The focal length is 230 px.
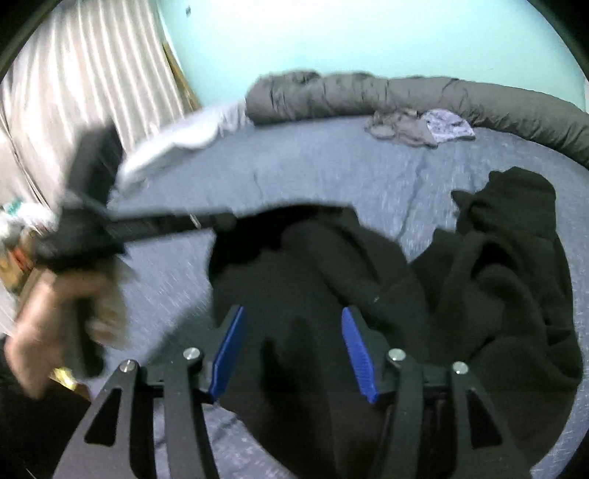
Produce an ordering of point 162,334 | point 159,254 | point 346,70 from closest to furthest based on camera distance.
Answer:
point 162,334 → point 159,254 → point 346,70

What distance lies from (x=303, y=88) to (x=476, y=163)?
0.715 metres

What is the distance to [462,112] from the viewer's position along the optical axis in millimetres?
463

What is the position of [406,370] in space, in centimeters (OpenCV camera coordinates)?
(3.8, 4.0, 6.2)

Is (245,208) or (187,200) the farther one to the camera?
(187,200)

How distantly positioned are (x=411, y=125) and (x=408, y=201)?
1.341 ft

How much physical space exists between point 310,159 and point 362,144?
143mm

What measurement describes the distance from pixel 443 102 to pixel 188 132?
1225 mm

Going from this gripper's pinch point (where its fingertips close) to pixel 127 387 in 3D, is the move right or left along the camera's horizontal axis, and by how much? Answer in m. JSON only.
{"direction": "left", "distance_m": 0.056}

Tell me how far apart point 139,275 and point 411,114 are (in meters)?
0.856

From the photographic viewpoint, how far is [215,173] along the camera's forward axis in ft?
2.078

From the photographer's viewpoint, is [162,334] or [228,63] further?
[228,63]

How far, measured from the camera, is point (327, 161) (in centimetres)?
47.8

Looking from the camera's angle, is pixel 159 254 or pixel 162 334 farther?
pixel 159 254

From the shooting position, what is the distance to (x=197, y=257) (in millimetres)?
354

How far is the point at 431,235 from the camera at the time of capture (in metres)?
0.253

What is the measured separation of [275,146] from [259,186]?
277 millimetres

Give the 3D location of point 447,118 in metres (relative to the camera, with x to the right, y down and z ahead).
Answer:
(0.484, -0.425, 0.493)

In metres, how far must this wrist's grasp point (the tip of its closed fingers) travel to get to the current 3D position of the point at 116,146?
0.214

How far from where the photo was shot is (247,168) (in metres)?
0.582

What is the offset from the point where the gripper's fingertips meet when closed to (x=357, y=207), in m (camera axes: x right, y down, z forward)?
(0.096, -0.106, 0.203)

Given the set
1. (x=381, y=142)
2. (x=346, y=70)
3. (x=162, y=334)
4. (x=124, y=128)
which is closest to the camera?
(x=162, y=334)

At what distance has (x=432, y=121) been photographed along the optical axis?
0.517m

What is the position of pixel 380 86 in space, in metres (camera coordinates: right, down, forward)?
(0.317, -0.608, 0.612)

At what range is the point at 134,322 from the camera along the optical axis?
0.913 feet

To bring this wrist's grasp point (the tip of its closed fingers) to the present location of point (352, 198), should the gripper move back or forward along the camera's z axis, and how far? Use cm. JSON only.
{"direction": "forward", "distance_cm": 22.1}

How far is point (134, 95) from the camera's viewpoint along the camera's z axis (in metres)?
1.044
